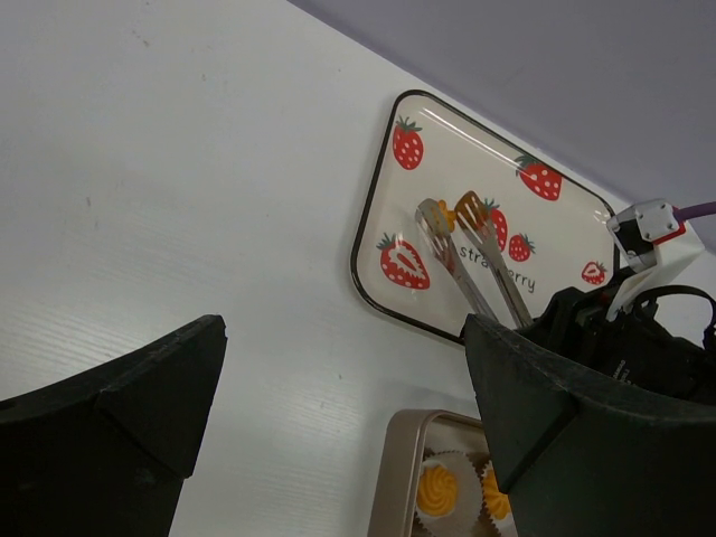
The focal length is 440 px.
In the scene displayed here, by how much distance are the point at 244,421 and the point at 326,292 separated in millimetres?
127

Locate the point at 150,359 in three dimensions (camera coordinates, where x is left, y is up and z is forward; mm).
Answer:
(49, -20, 102)

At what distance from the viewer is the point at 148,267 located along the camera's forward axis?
33.6 centimetres

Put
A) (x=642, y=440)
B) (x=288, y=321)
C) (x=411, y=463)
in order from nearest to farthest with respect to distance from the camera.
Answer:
(x=642, y=440), (x=411, y=463), (x=288, y=321)

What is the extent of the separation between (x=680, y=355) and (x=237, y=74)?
0.42 metres

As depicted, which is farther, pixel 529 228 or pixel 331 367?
pixel 529 228

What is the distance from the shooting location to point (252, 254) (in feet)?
1.23

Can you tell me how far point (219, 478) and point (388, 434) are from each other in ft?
0.46

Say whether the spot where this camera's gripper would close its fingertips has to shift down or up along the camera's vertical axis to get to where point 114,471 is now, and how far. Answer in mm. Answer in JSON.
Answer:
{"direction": "down", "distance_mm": 22}

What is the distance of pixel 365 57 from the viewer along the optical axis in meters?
0.48

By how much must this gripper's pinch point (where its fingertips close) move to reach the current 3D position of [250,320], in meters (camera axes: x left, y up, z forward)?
(0.085, -0.021, 0.209)

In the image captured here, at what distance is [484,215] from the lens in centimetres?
49.5

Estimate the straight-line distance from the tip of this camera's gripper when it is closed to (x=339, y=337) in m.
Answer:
0.24

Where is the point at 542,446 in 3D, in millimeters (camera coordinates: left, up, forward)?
(-37, -36, 90)

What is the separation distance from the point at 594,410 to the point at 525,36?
479mm

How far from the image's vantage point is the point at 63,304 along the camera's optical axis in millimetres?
306

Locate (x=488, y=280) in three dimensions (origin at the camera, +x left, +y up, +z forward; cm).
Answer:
(-13.8, -0.6, 47.6)

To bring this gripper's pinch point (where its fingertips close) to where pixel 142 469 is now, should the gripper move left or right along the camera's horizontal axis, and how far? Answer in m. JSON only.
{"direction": "left", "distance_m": 0.042}

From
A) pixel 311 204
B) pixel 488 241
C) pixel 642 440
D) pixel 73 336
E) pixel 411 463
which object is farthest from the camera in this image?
pixel 488 241

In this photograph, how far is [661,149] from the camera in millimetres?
539

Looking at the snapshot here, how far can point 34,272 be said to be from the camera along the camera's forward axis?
30.4 centimetres

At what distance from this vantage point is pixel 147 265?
1.104 feet

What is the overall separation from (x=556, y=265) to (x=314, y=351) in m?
0.32

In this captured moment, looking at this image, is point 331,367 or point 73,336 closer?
point 73,336

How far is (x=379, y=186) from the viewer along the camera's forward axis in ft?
1.46

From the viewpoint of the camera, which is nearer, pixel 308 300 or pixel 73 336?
pixel 73 336

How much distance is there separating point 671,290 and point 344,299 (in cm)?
24.8
